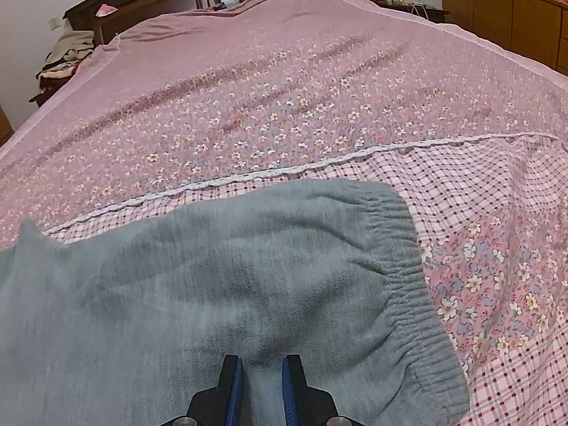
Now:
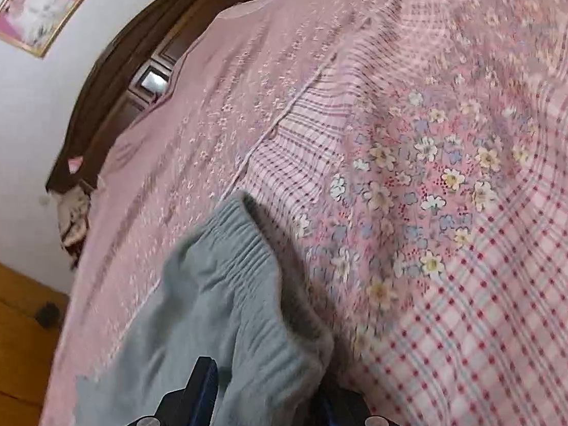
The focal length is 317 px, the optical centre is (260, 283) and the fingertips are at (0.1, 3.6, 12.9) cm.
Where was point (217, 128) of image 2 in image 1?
[326, 91]
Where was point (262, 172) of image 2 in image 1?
[394, 178]
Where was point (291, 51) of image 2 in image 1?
[429, 92]
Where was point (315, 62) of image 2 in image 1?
[458, 127]
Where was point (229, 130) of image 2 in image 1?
[343, 105]
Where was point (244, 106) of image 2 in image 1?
[368, 98]
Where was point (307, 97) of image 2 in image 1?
[447, 151]
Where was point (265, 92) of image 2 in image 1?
[397, 106]
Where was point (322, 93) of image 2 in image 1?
[462, 162]
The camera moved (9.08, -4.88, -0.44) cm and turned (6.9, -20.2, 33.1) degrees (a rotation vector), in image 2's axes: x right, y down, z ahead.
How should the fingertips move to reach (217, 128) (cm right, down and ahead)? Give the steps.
In image 1: (326, 91)
Lens distortion: significant, but it mostly cancels in the depth
Corrected for the turn = (326, 91) rotated by (-6.9, 20.2, -33.1) degrees = (327, 91)
Disparity in x = 327 - 217 = 110 px
Pixels from centre = 327 - 260 = 67 px
Depth = (focal length * move right - pixels from centre * move ahead) / disparity = (317 * 9.08 - 67 * (-0.44)) / 110 = (2878.36 - (-29.48)) / 110 = 2907.84 / 110 = 26.4 cm
Right of the camera ≈ -4.0 cm
Down from the camera ≈ -14.2 cm
Offset = (right, down, depth) - fingertips = (-4.0, -14.2, 26.4) - (0.1, 3.6, 12.9) = (-4.1, -17.8, 13.5) cm
Would closing now pinch that exact spot? no
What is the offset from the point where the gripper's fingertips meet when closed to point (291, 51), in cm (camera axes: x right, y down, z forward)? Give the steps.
In image 1: (429, 92)
Lens distortion: significant, but it mostly cancels in the depth
Corrected for the turn = (429, 92) rotated by (-6.9, 20.2, -33.1) degrees = (423, 8)
Disparity in x = 423 - 291 = 132 px
Pixels from centre = 423 - 260 = 163 px
Depth = (focal length * move right - pixels from centre * move ahead) / disparity = (317 * 9.08 - 163 * (-0.44)) / 132 = (2878.36 - (-71.72)) / 132 = 2950.08 / 132 = 22.3 cm
Right of the camera ≈ 2.7 cm
Down from the camera ≈ -20.5 cm
Offset = (right, down, depth) - fingertips = (2.7, -20.5, 22.3) - (0.1, 3.6, 12.9) = (2.6, -24.1, 9.4) cm
Would closing now pinch that exact spot? no
